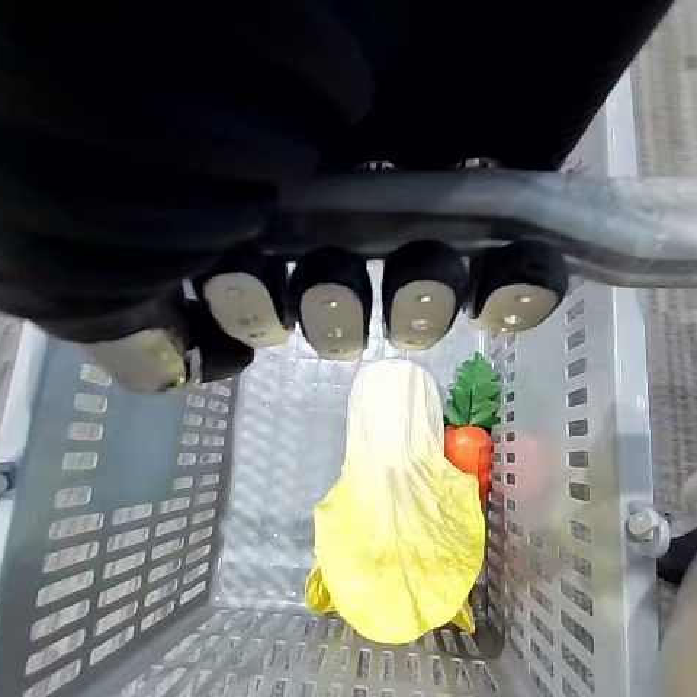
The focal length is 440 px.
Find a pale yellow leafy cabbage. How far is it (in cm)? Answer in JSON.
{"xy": [395, 527], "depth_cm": 27.9}
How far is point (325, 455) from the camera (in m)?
0.354
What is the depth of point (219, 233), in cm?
6.3
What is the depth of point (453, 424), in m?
0.343
